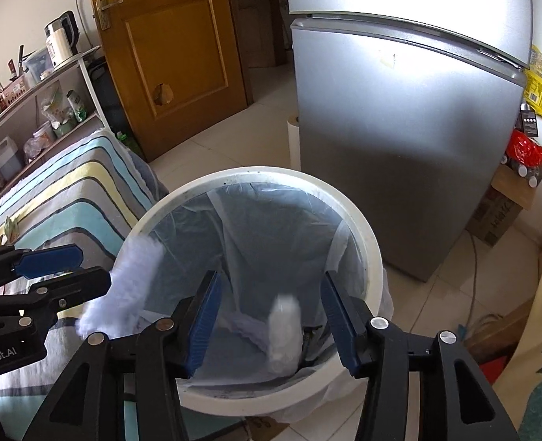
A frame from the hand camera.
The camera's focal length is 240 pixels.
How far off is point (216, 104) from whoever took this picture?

Somewhere near 134.6 cm.

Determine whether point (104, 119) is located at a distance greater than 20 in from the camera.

Yes

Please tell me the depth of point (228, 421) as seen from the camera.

That's 20.8 cm.

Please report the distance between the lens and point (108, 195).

Its depth is about 27.9 cm.

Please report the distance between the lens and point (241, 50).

It's 125.5 cm away.

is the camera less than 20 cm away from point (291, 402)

Yes

